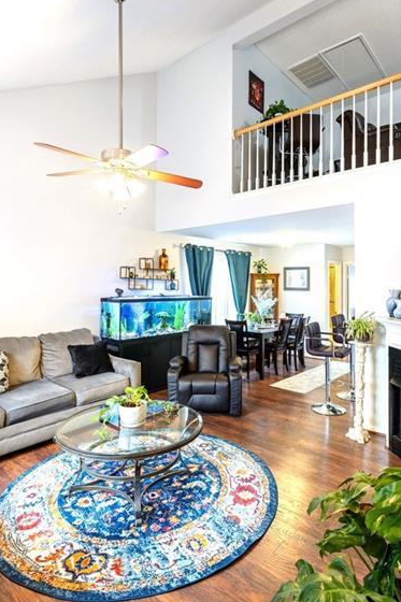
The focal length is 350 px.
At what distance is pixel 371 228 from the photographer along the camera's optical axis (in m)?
3.53

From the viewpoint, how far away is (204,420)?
394cm

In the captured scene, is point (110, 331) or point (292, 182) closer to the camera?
point (292, 182)

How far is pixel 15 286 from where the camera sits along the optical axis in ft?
13.9

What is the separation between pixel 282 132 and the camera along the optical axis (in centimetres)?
449

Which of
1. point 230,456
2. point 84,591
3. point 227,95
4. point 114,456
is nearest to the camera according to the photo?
point 84,591

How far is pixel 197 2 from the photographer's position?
12.5ft

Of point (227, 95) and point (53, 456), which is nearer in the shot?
point (53, 456)

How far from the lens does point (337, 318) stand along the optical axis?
22.3ft

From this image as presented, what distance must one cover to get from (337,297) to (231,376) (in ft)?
18.4

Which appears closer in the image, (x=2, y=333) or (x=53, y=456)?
(x=53, y=456)

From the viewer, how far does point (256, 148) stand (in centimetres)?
495

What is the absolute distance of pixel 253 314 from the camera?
6.27 meters

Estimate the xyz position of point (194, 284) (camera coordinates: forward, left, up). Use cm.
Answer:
(640, 11, 30)

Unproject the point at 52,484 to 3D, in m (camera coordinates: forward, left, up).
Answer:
(2.72, 1.11, -1.38)

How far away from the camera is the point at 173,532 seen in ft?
7.05

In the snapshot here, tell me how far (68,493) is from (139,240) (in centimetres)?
381

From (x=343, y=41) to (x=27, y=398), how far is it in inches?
237

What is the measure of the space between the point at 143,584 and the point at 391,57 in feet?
22.8

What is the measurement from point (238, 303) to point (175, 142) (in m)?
3.59

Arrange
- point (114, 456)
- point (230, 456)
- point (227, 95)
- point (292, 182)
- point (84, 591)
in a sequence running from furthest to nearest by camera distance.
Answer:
point (227, 95)
point (292, 182)
point (230, 456)
point (114, 456)
point (84, 591)

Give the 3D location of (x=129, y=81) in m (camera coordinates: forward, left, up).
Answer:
(5.36, 1.07, 3.34)

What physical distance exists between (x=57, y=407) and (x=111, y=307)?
5.55 feet
